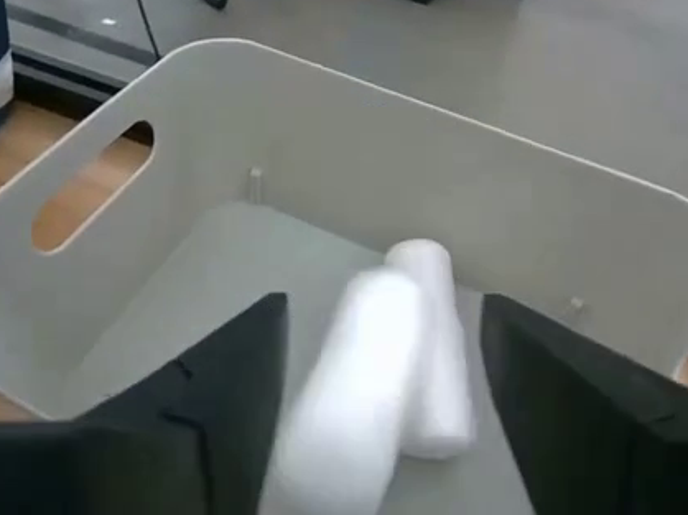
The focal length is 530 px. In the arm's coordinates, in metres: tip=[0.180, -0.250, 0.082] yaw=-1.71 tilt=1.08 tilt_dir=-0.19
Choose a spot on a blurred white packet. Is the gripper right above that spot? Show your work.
Blurred white packet: pixel (351, 366)
Going straight down, the gripper lands at: (359, 417)
Offset right in the picture ~ -0.001 m
Offset up in the picture ~ 0.017 m
Picture right, in the arm's axes = (cos(yaw), sin(yaw)) = (cos(-1.71), sin(-1.71)) = (-0.139, -0.990)
Picture up, in the arm's axes = (-sin(yaw), cos(yaw)) = (0.990, -0.139)
Move = offset right * picture right + offset up * picture up = -0.001 * (-0.139, -0.990) + 0.017 * (0.990, -0.139) = (0.017, -0.001) m
Target = tip + move = (0.180, -0.250) + (0.017, -0.001) = (0.197, -0.251) m
Length of the move = sqrt(0.017**2 + (-0.001)**2) = 0.017 m
Lined up (within 0.02 m)? 0.017 < 0.02, so yes
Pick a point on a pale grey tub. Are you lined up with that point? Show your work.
Pale grey tub: pixel (313, 137)
Going straight down, the gripper lands at: (359, 417)
Offset right in the picture ~ -0.018 m
Offset up in the picture ~ 0.114 m
Picture right, in the arm's axes = (cos(yaw), sin(yaw)) = (cos(-1.71), sin(-1.71)) = (-0.139, -0.990)
Picture up, in the arm's axes = (-sin(yaw), cos(yaw)) = (0.990, -0.139)
Move = offset right * picture right + offset up * picture up = -0.018 * (-0.139, -0.990) + 0.114 * (0.990, -0.139) = (0.115, 0.002) m
Target = tip + move = (0.180, -0.250) + (0.115, 0.002) = (0.295, -0.248) m
Length of the move = sqrt(0.115**2 + 0.002**2) = 0.115 m
Lined up (within 0.02 m)? 0.115 >= 0.02, so no
